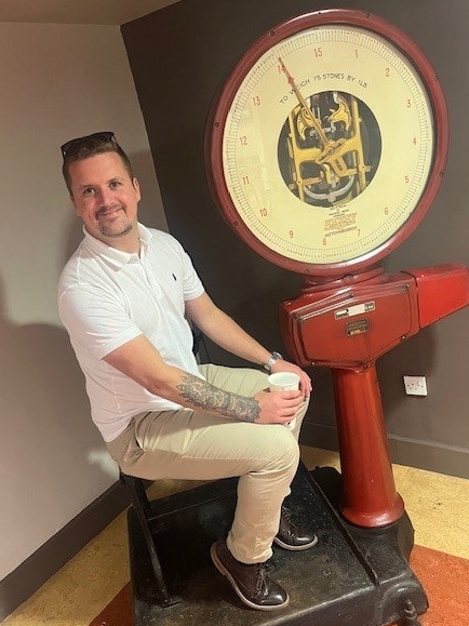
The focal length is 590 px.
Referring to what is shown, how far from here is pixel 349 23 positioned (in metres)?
1.23

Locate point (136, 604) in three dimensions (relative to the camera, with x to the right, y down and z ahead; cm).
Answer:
(-25, 76, 151)

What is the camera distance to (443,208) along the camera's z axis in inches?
66.9

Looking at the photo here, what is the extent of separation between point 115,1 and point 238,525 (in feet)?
5.11

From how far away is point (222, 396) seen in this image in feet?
4.52

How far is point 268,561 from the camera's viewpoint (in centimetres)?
160

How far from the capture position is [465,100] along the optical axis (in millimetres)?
1577

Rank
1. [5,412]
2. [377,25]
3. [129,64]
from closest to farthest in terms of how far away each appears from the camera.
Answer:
[377,25] → [5,412] → [129,64]

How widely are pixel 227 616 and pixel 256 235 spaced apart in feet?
3.07

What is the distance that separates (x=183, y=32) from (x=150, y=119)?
0.33m

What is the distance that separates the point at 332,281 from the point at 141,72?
118 centimetres

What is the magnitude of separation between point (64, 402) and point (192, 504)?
55 cm

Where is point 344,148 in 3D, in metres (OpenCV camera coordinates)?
(0.24, -0.37, 1.31)

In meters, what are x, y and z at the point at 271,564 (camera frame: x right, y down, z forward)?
(0.10, 0.68, 1.58)

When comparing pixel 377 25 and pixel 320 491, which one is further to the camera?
pixel 320 491

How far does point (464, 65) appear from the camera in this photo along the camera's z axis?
5.09ft

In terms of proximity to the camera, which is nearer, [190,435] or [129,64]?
[190,435]

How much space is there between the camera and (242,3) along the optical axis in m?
1.79

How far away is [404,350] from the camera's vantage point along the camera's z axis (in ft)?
6.27

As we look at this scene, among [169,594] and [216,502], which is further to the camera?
[216,502]

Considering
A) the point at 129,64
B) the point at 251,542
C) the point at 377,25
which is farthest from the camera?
the point at 129,64

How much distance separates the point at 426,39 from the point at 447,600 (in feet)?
4.87

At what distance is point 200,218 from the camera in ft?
7.08
